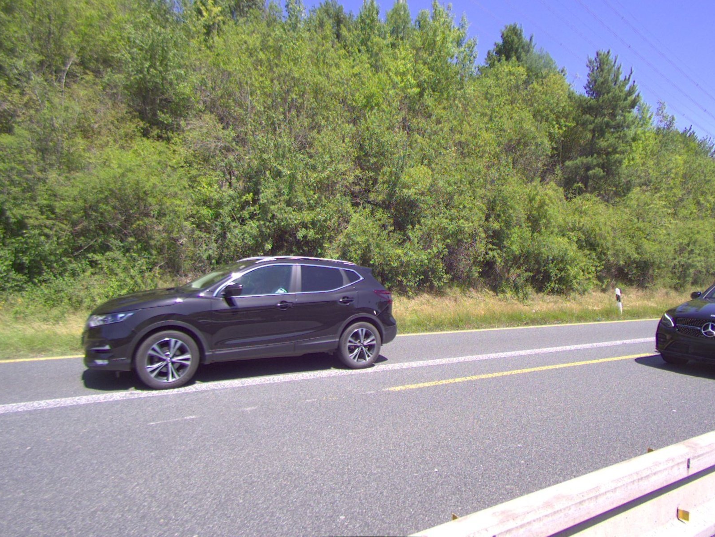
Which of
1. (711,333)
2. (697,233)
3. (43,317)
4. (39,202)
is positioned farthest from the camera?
(697,233)

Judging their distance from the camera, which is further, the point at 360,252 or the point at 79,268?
the point at 360,252

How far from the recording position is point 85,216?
36.5ft

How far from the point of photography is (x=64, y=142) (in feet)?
42.4

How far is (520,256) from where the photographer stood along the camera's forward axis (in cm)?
1721

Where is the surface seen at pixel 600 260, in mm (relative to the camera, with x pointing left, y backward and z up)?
(-11634, -20627, 352)

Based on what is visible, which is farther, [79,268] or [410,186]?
[410,186]

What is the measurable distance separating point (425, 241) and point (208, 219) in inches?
315

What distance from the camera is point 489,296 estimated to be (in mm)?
16183

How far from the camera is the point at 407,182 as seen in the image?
1523 cm

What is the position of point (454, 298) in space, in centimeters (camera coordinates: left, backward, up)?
(-341, -1529, -100)

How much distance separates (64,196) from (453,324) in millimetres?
9699

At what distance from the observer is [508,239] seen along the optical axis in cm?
1629

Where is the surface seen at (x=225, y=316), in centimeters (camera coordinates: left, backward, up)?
(175, -589, -61)

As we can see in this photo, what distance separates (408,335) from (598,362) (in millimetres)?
3195

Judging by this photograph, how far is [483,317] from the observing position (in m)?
12.5

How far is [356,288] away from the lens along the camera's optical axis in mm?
6925

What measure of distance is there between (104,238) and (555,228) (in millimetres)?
17857

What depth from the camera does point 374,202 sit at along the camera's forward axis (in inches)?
655

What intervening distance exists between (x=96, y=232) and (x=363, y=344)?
330 inches

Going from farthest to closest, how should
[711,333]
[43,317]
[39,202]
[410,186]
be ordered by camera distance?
[410,186], [39,202], [43,317], [711,333]

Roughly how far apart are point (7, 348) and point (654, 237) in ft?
83.4

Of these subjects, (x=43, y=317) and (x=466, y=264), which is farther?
(x=466, y=264)
